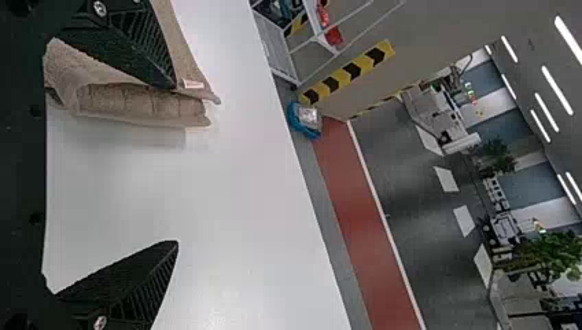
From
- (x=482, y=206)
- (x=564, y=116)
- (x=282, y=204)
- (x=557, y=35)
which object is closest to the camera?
(x=282, y=204)

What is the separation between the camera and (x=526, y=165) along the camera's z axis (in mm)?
10898

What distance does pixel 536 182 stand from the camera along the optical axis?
10926 millimetres

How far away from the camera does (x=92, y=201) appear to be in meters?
0.239

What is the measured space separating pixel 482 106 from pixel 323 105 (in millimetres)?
11323

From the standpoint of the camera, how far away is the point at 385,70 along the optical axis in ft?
7.398

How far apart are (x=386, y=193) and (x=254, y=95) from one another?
3141 millimetres

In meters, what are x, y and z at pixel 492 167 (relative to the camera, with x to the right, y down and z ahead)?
(7.648, 0.128, 11.505)

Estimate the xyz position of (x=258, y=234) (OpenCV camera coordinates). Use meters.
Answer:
(-0.045, 0.086, 0.363)

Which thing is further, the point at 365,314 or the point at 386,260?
the point at 386,260

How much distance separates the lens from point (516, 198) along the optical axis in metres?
11.253

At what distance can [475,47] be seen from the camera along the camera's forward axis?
229.9cm

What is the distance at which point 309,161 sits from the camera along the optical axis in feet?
7.566

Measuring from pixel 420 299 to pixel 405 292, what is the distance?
1.161 feet

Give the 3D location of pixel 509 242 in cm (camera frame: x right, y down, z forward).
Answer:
(545.5, 200.5, 751.0)

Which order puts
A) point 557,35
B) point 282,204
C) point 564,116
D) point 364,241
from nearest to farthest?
point 282,204 → point 364,241 → point 557,35 → point 564,116

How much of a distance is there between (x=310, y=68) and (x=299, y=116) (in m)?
0.436

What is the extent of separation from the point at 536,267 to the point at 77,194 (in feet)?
28.429

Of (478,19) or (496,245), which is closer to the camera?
(478,19)

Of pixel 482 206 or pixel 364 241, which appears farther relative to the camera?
pixel 482 206

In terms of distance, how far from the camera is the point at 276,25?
2.491m

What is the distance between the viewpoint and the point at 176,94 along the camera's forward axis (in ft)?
1.078

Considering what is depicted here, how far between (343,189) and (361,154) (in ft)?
2.574
